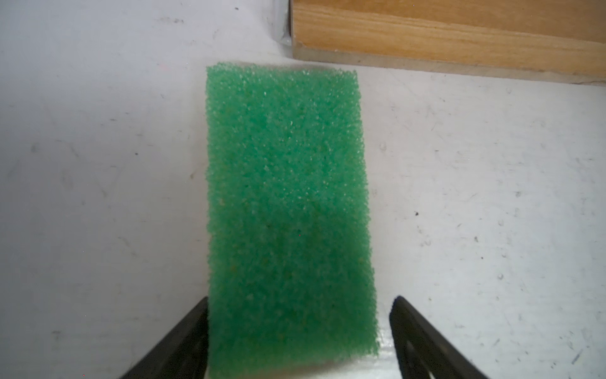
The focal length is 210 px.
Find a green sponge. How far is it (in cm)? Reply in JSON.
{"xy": [288, 203], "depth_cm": 9.1}
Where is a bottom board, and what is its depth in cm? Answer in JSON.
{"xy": [459, 32], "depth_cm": 11.6}
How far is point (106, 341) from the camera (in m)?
0.091
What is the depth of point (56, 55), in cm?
9.8
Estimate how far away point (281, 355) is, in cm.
8.5
